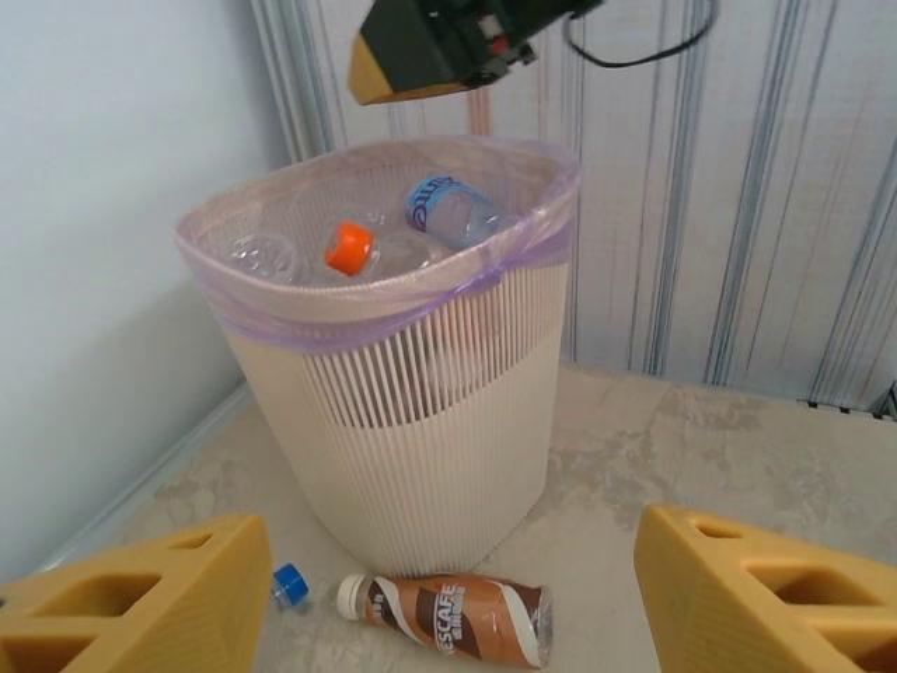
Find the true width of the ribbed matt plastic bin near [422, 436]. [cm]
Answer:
~25.2 centimeters
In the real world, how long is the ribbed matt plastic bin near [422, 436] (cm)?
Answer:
~36.9 centimeters
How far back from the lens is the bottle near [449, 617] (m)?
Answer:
~0.381 meters
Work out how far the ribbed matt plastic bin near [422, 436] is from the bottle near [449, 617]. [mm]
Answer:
~136 millimeters
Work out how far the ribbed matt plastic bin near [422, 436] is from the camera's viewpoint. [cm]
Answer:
~35.5 centimeters
